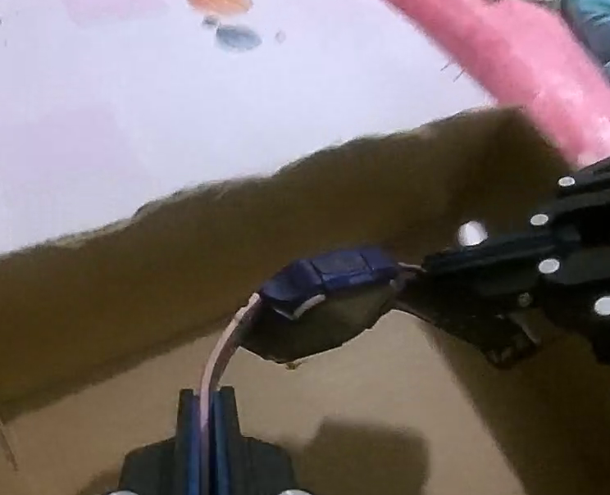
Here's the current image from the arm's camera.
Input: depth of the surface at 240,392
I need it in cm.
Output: The depth is 23.4 cm.
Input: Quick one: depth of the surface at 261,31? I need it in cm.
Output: Close to 43.8 cm.
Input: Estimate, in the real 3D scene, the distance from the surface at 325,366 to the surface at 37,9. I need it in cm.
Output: 40.9 cm
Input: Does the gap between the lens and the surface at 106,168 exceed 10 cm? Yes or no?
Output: Yes
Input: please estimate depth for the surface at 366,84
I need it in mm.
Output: Around 422 mm.
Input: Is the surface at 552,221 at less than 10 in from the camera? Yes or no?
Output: Yes
